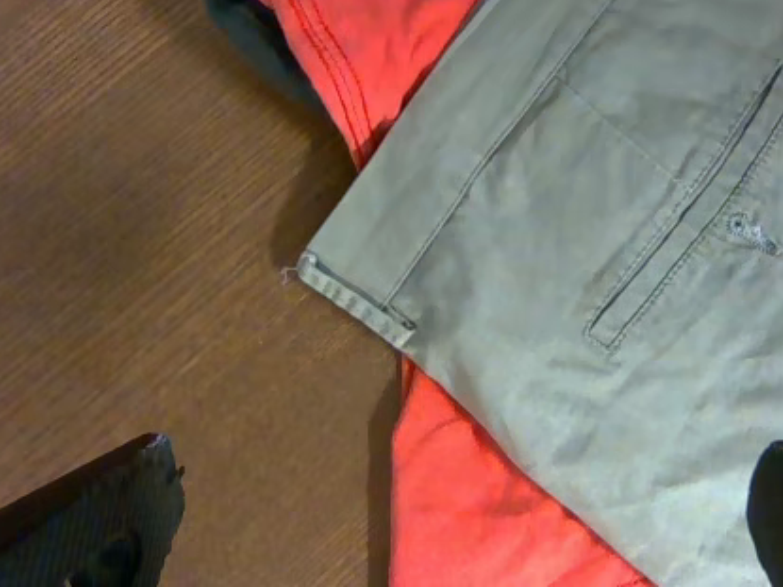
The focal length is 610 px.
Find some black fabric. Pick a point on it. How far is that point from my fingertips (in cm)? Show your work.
Where the fingertips would meet: at (463, 469), depth ≈ 9.5 cm
Black fabric: at (246, 19), depth ≈ 21.3 cm
Forward = object depth − fingertip depth = 21.3 − 9.5 = 11.8 cm
Right of the fingertips ≈ -7.6 cm
Down from the fingertips ≈ -11.3 cm
Total distance = √(forward² + right² + down²) = √(11.8² + (-7.6)² + (-11.3)²) = 18.0 cm
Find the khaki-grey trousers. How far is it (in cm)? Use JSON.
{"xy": [702, 219], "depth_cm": 23.8}
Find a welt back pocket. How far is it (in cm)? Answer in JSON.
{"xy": [648, 276], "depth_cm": 23.6}
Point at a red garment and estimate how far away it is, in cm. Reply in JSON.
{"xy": [370, 10], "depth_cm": 21.3}
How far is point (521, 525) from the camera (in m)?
0.24
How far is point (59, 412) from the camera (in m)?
0.23
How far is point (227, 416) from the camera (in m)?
0.24
